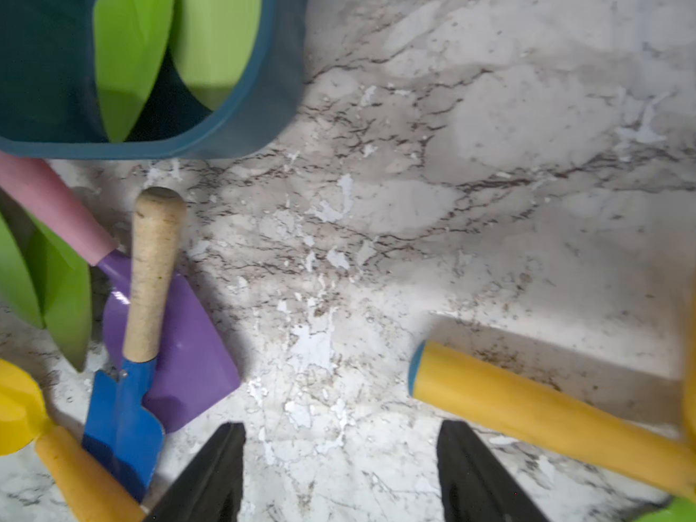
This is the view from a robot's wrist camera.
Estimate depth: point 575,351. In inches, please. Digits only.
6.6
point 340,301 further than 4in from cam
Yep.
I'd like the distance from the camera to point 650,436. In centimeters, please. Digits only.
14.5
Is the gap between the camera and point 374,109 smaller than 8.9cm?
Nope.
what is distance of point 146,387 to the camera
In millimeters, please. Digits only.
199
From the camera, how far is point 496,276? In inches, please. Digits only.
6.7
